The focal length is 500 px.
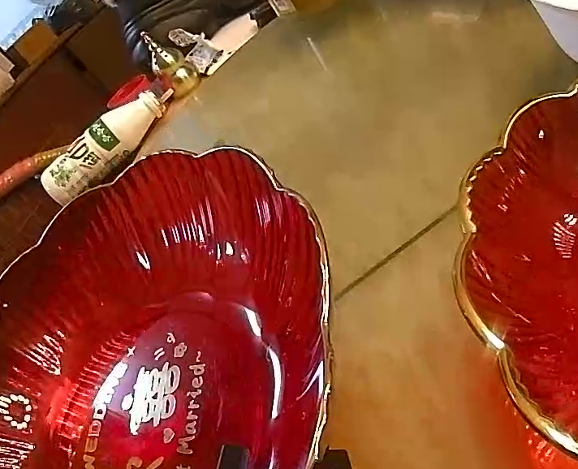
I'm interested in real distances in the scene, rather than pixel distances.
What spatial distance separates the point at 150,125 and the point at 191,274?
1.118 feet

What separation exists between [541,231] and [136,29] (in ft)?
1.83

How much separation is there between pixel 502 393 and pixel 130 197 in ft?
0.55

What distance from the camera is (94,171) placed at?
47.2 centimetres

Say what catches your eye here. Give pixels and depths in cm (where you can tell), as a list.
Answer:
- glass turntable (389, 139)
- plate (145, 326): 20.5 cm

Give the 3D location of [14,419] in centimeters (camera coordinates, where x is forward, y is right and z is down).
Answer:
(19.5, -12.9, 8.1)

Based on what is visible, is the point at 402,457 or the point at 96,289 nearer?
the point at 402,457

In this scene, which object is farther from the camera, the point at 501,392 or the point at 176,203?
the point at 176,203

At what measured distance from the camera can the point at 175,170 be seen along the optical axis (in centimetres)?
19.6

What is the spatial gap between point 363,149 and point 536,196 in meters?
0.15

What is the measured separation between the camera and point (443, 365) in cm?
18.1

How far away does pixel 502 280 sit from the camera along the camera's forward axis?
130 millimetres

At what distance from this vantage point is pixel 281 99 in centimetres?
38.2

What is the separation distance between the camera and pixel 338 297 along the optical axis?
22.9 cm

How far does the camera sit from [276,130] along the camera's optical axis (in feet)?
1.17

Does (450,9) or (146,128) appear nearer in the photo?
(450,9)

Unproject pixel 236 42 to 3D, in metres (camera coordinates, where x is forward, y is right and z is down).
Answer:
(0.552, -0.059, -0.226)

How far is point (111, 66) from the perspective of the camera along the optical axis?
1.29 meters
